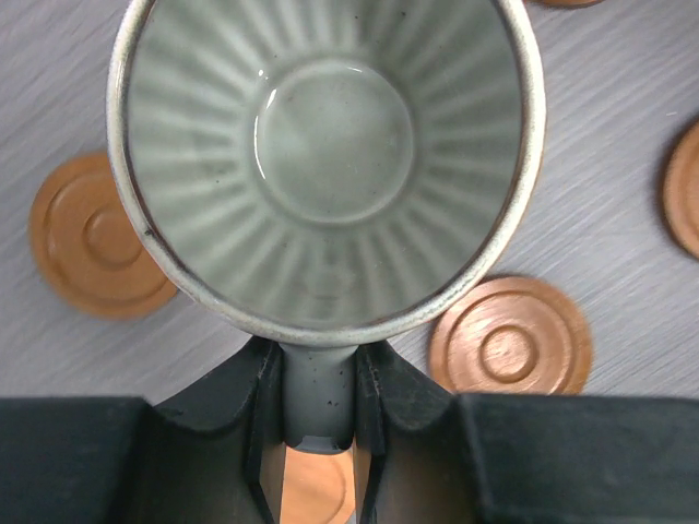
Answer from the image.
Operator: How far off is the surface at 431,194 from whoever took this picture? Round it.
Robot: Roughly 0.13 meters
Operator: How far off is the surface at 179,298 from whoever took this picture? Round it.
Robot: Roughly 0.32 meters
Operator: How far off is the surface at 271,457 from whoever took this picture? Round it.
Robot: Roughly 0.10 meters
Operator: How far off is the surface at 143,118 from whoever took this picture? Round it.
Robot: Roughly 0.10 meters
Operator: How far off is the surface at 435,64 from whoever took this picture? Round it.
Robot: Roughly 0.12 meters
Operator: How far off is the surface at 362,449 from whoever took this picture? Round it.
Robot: Roughly 0.10 meters
